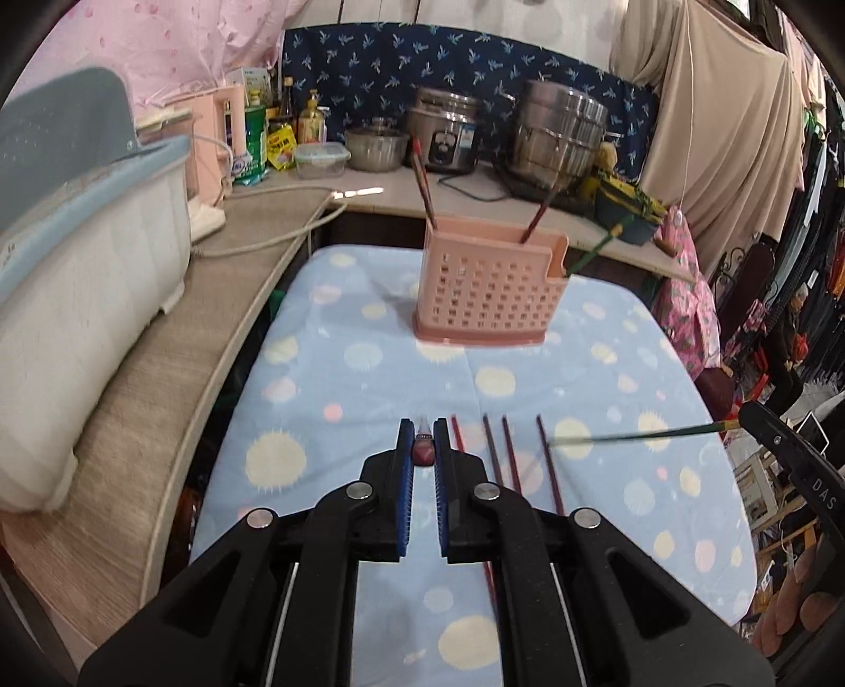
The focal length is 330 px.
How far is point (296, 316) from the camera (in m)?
0.408
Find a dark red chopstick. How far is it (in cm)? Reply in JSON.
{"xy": [423, 452], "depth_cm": 11.5}
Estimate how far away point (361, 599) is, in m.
0.193
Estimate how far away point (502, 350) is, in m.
0.417
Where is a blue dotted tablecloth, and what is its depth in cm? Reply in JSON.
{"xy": [370, 370], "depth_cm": 36.3}
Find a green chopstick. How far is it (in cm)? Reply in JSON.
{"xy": [634, 436], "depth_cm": 33.4}
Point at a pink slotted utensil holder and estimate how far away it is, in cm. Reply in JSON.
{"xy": [489, 286], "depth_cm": 36.2}
